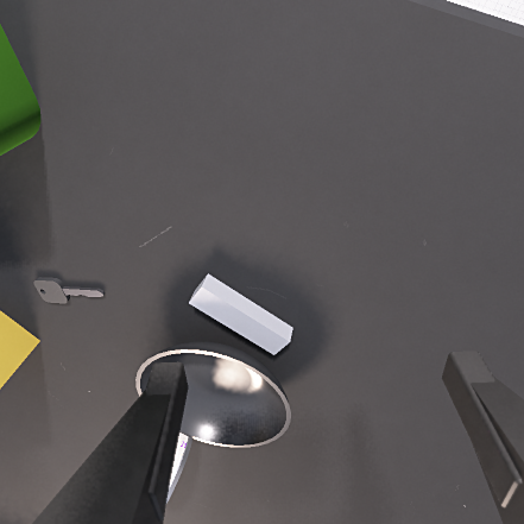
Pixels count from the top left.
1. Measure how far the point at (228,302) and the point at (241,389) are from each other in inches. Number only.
3.7
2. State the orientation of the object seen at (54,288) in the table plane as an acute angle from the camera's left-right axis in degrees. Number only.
6
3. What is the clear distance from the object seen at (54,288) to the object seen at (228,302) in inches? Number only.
2.5
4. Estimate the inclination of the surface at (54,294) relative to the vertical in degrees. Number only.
90
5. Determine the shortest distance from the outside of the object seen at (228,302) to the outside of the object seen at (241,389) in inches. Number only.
0.3
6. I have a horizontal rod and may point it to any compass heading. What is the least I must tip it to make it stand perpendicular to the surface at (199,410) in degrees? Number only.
45
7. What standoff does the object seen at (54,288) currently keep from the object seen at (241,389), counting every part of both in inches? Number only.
2.0
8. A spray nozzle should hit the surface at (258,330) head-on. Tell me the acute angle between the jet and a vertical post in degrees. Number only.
1
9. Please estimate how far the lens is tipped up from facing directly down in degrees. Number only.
38
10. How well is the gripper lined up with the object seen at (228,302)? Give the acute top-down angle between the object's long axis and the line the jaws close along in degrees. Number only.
36
